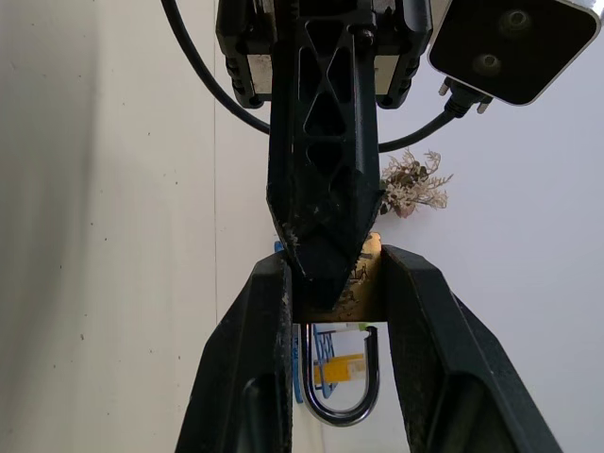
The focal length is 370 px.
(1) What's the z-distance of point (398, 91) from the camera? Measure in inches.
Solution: 5.3 in
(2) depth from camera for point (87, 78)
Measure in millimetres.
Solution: 228 mm
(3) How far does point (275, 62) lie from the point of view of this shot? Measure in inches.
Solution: 4.0 in
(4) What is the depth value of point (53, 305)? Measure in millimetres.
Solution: 175 mm
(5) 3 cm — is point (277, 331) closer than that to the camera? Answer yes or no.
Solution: no
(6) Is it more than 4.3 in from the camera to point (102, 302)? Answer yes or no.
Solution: yes
